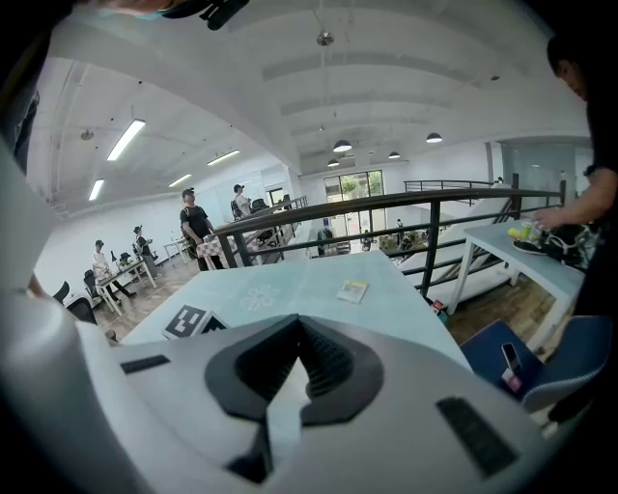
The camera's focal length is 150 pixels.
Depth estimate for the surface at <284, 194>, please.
4.99 meters

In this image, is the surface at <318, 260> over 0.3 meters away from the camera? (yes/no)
Yes

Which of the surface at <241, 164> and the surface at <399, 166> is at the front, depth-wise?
The surface at <241, 164>

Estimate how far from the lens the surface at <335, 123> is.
3.74 meters

